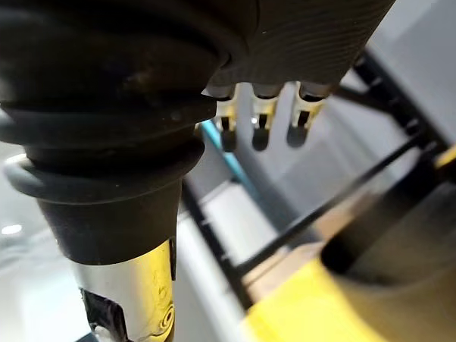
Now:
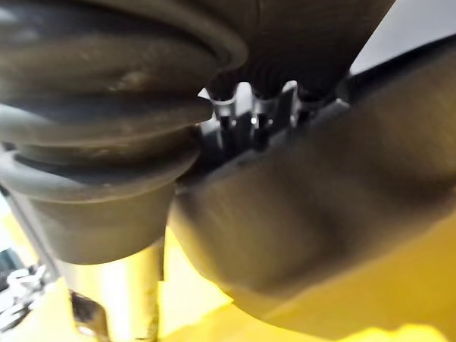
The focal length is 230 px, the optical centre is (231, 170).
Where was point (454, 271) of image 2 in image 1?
out of view
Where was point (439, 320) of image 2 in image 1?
out of view
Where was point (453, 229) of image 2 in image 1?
out of view
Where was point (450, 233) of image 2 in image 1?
out of view
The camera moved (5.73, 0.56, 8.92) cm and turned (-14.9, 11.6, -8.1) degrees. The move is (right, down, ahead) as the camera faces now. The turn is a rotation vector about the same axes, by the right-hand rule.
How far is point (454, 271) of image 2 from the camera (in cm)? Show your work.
Match in image 1: out of view, so can't triangulate
Depth ≈ 7.4 cm
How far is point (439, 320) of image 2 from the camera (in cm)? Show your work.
Match in image 1: out of view, so can't triangulate
Depth ≈ 7.0 cm
